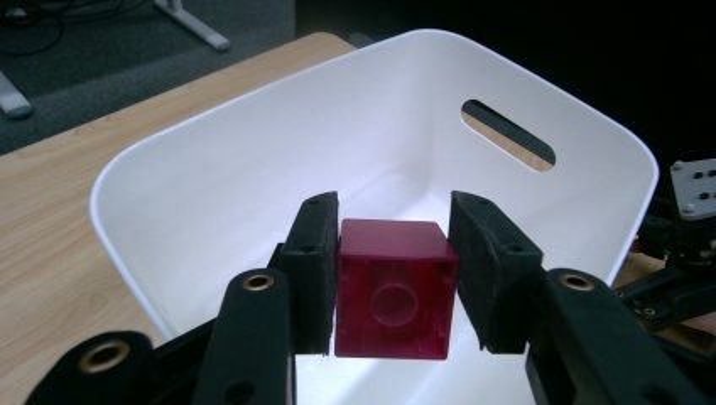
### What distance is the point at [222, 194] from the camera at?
215mm.

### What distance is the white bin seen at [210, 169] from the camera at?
196mm.

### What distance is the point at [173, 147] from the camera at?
169mm.

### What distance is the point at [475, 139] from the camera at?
299mm.

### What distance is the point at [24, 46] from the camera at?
1360mm.

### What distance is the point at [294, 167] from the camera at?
255mm.

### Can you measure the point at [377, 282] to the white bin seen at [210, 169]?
145mm.

